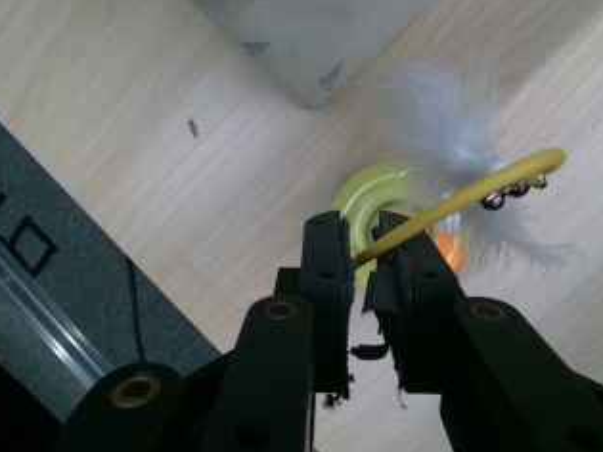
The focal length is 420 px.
Roughly how far is the point at (x=110, y=50) from the spot at (x=320, y=33) in the actual scene? Answer in a sentence.
They're about 0.21 m apart.

Is the point at (x=200, y=23) less than 0.6 m out from the lens? True or false?
True.

What's the depth of the point at (x=110, y=50) in this frame? Tell me briefly.
Somewhere near 0.33 m.

Give me the range from the camera to the spot at (x=320, y=33). Tell me briefly.
Around 0.20 m.

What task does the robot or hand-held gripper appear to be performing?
Gripping a yellow rod-like object

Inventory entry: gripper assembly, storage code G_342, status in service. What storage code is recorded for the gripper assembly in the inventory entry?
G_342

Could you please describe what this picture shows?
The picture shows a black two-jawed gripper holding a curved yellow rod-like object over a light wood-grain surface, with a yellow-green ring-shaped item, fluffy pale grey material, small shiny beads and a grey object with a rounded corner nearby.

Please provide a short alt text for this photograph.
A black gripper holds a curved yellow object above a pale wood-grain surface, near a ring-shaped item and fluffy grey material.

